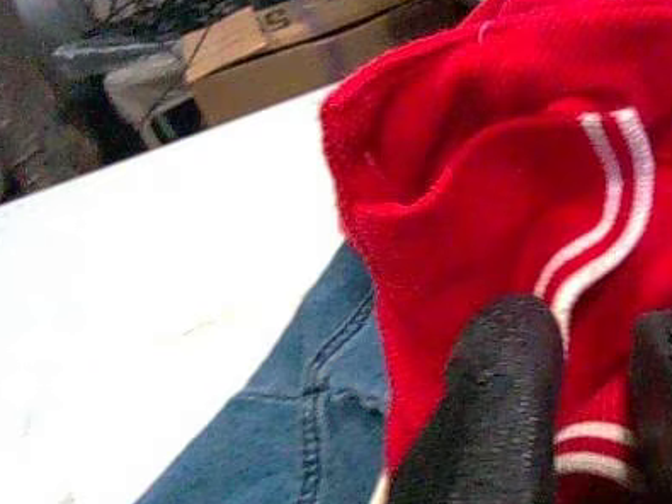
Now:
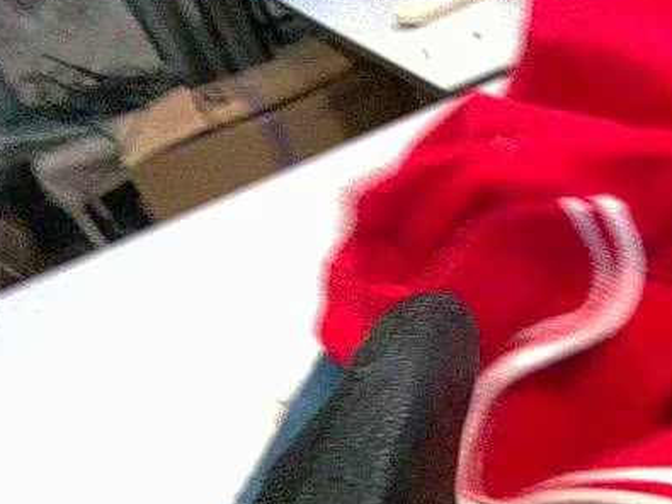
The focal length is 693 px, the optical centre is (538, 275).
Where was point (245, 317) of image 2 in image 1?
[283, 218]
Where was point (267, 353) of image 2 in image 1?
[302, 253]
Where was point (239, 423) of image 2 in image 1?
[265, 314]
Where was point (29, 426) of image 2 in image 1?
[71, 306]
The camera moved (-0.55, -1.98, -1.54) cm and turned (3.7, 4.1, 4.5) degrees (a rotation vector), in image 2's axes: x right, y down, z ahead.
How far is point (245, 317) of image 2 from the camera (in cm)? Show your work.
Same point in image 1: (283, 218)
Lens distortion: small
With the camera's turn undone = (283, 218) rotated by (-3.7, -4.1, -4.5) degrees = (224, 285)
Shift in y = 285 - 317 = -32 px
Pixels from centre = 285 - 275 = 10 px
Depth = (focal length * move down - pixels from centre * move ahead) / shift = (693 * (-1.98) - 10 * (-1.54)) / (-32) = (-1372.14 - (-15.4)) / (-32) = -1356.74 / (-32) = 42.4 cm
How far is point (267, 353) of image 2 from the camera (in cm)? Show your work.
Same point in image 1: (302, 253)
Lens distortion: small
With the camera's turn undone = (302, 253) rotated by (-3.7, -4.1, -4.5) degrees = (246, 319)
Shift in y = 319 - 353 = -34 px
Pixels from centre = 319 - 275 = 44 px
Depth = (focal length * move down - pixels from centre * move ahead) / shift = (693 * (-1.98) - 44 * (-1.54)) / (-34) = (-1372.14 - (-67.76)) / (-34) = -1304.38 / (-34) = 38.4 cm
